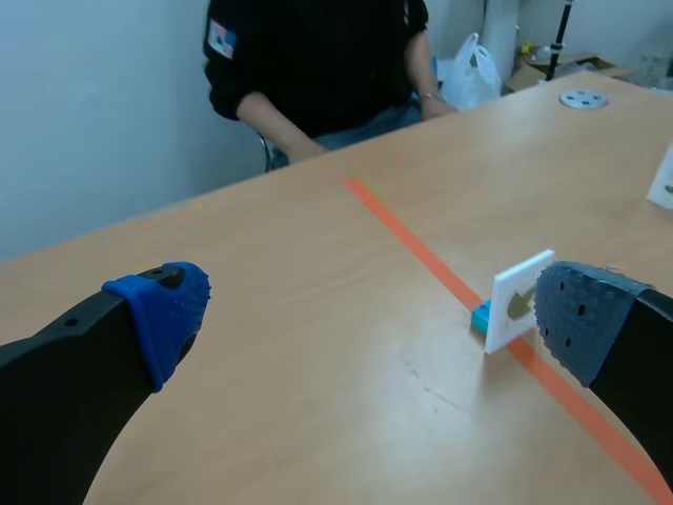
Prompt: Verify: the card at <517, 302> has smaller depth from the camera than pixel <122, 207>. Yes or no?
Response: yes

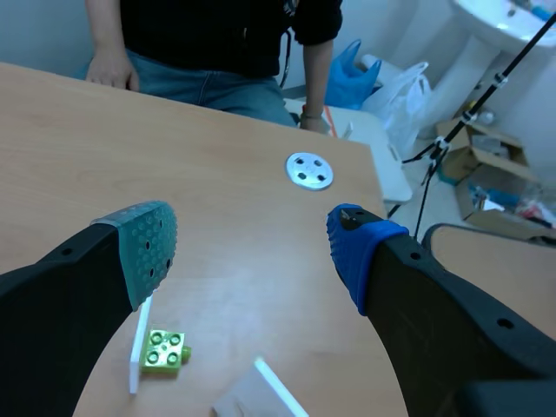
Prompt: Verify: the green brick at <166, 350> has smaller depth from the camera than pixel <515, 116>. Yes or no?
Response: yes

